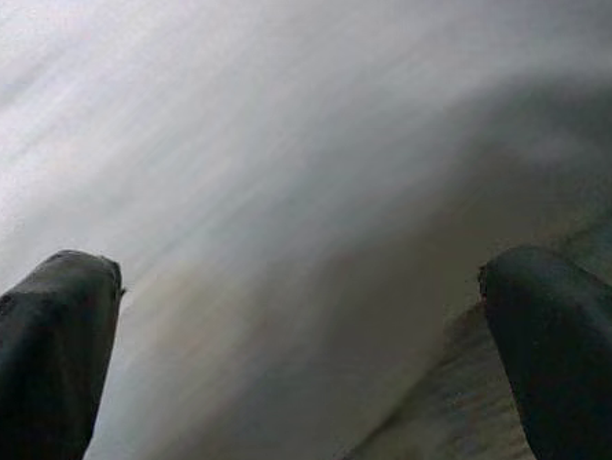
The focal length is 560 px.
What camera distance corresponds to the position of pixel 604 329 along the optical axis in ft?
0.237

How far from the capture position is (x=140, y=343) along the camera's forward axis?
0.400 ft

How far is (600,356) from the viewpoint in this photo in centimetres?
7.1

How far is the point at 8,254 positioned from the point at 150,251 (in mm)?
38

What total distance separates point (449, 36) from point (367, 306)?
7.7cm

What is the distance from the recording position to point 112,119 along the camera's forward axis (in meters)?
0.138

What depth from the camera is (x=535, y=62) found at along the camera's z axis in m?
0.168

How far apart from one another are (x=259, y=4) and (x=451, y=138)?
6.1 centimetres

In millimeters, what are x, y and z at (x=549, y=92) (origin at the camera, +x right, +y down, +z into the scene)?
(71, -40, 170)

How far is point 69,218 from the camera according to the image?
0.430 feet

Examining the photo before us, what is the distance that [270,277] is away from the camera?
0.130 m

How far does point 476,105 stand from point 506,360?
0.258 ft

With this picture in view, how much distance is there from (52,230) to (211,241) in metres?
0.039

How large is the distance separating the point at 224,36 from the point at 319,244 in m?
0.059

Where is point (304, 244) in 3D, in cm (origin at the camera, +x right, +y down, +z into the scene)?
(-0.1, 0.3, 13.2)

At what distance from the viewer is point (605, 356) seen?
7.0 centimetres

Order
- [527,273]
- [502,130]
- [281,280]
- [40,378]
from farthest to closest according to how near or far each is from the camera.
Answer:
[502,130] > [281,280] > [527,273] > [40,378]

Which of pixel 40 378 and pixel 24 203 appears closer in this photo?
pixel 40 378

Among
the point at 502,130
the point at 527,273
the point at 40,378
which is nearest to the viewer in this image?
the point at 40,378

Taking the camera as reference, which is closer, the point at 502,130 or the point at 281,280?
the point at 281,280

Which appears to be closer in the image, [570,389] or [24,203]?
[570,389]

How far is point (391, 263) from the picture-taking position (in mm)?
143

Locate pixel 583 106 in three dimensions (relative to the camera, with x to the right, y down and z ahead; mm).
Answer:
(86, -38, 182)
